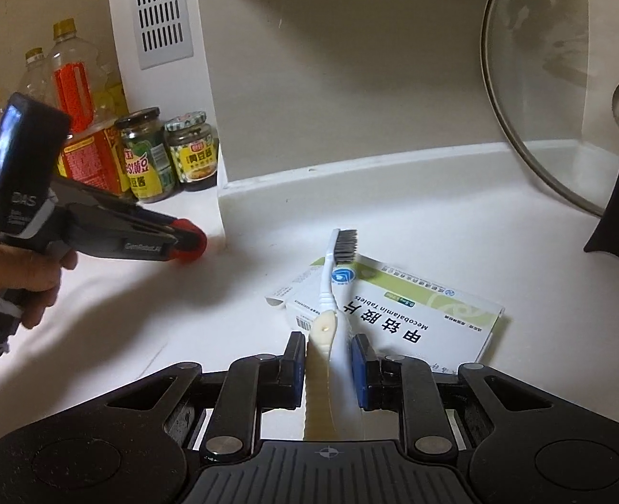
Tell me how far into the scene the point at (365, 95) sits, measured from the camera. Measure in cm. 30.5
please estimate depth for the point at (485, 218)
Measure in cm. 33.4
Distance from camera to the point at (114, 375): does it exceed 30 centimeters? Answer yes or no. No
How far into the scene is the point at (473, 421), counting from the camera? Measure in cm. 6.8
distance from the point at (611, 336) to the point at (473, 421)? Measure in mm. 216
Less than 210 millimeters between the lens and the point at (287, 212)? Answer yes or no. No
